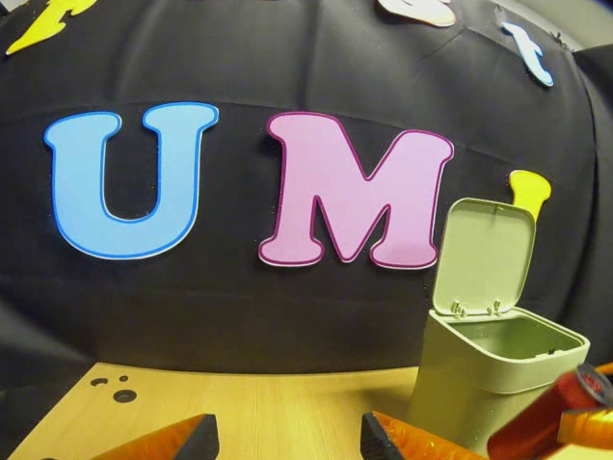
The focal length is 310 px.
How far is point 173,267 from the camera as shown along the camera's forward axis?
1.663ft

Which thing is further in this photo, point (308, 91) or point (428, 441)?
point (308, 91)

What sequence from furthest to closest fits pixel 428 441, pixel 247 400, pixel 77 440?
pixel 247 400 → pixel 77 440 → pixel 428 441

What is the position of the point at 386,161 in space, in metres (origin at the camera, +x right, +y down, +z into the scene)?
(0.147, -0.147, 0.546)

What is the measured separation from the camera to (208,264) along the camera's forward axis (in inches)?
20.40

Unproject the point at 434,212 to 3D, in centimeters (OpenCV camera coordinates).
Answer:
(25.0, -4.7, 57.4)

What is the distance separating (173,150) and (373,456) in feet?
1.714

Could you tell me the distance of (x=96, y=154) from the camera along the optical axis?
43.9cm

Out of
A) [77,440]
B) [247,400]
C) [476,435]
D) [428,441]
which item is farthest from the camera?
[247,400]

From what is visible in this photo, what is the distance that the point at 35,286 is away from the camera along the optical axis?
441 mm

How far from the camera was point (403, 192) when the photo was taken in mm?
559

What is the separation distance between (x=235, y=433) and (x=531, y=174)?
2.997ft

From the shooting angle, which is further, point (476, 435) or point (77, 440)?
point (77, 440)

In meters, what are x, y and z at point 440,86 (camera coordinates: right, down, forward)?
(0.282, -0.358, 0.548)

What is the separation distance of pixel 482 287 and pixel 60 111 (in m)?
0.833

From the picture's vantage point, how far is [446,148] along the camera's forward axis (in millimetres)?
563

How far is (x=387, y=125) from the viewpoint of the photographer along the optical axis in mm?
541

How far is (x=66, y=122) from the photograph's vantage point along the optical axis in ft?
1.357

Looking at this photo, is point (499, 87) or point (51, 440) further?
point (499, 87)

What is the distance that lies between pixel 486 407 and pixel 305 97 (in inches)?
22.93

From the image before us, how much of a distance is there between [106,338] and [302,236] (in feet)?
1.551

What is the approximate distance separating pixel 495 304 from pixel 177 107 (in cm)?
65.5

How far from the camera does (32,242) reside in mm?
426
